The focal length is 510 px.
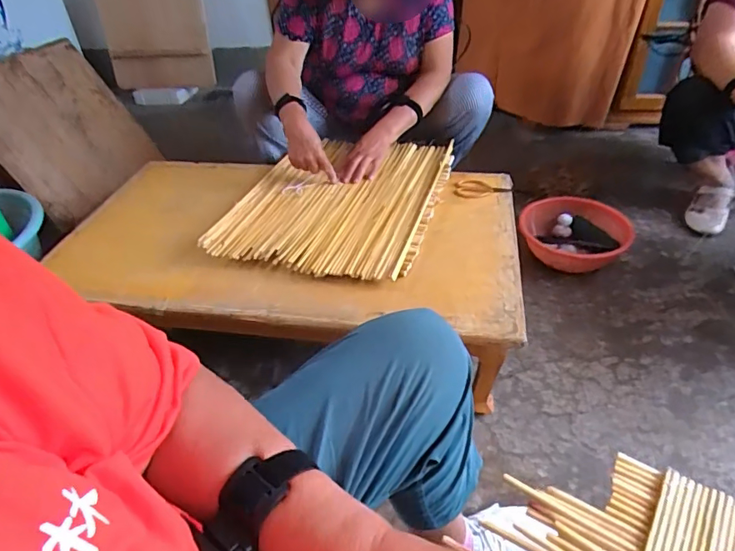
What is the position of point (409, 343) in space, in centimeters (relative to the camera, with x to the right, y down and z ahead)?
(4.1, 6.7, 49.8)

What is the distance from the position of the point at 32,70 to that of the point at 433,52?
1.358m

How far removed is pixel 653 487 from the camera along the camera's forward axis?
1.981ft

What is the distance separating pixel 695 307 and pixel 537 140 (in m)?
0.933

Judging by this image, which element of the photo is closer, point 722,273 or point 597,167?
point 722,273

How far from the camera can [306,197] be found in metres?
1.154

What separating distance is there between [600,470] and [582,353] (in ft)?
0.871

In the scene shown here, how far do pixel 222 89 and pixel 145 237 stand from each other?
1.372 metres

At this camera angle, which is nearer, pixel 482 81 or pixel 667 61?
pixel 482 81

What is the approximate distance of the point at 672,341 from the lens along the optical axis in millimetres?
1097

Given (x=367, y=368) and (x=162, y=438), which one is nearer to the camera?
(x=162, y=438)

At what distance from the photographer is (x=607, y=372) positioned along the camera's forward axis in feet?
3.451

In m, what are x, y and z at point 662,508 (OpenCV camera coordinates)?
(0.333, 0.263, 0.583)

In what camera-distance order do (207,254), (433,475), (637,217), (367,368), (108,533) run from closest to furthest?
(108,533) < (367,368) < (433,475) < (207,254) < (637,217)

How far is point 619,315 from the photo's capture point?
3.873 feet

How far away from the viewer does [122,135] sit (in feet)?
6.077

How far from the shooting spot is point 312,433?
0.468 metres

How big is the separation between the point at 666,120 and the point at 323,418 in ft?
4.392

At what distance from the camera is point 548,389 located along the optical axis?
1.031 m

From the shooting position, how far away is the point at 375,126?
1.252m

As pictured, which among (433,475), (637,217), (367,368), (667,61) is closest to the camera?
(367,368)

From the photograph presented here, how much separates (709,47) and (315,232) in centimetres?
99.3

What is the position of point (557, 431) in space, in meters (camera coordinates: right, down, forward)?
(0.356, 0.291, 0.958)
